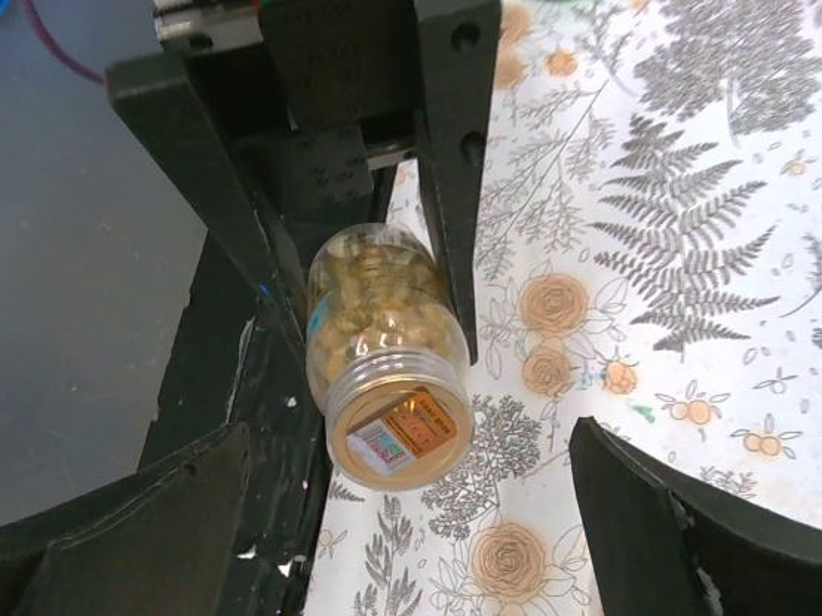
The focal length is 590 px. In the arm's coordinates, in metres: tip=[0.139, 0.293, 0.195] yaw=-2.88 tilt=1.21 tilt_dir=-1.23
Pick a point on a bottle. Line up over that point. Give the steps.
Bottle: at (388, 348)
Going straight down, the gripper lands at: (414, 441)
Gap right in the picture ≈ -0.006 m
Gap up in the picture ≈ 0.024 m
Picture right, in the arm's axes = (cos(yaw), sin(yaw)) = (cos(-2.88), sin(-2.88)) = (-0.966, -0.259)
Picture up, in the arm's axes = (-sin(yaw), cos(yaw)) = (0.259, -0.966)
Move = gap right × picture right + gap up × picture up = -0.006 × (-0.966, -0.259) + 0.024 × (0.259, -0.966) = (0.012, -0.022) m
Target = tip + move = (0.139, 0.293) + (0.012, -0.022) = (0.151, 0.271) m
Length of the move = √(0.012² + (-0.022)²) = 0.025 m
Lined up before the move (within 0.02 m)? 0.025 ≥ 0.02, so no
